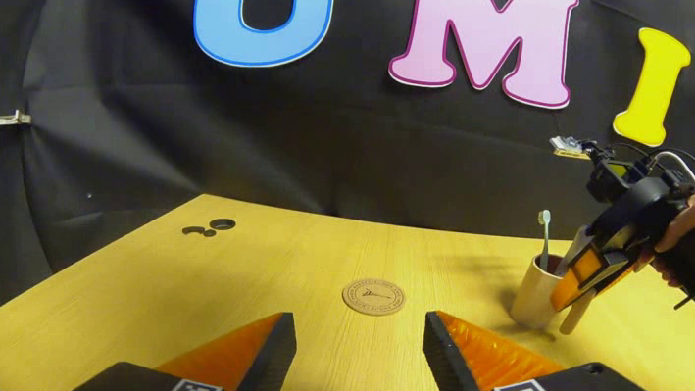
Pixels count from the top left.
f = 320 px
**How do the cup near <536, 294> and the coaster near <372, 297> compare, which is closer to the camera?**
the cup

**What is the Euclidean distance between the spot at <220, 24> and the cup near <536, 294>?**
roughly 720 millimeters

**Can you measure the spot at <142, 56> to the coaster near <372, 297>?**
roughly 687 millimeters

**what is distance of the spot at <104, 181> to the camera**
roughly 569 millimeters

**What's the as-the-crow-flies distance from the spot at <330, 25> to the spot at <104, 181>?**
roughly 623 millimeters

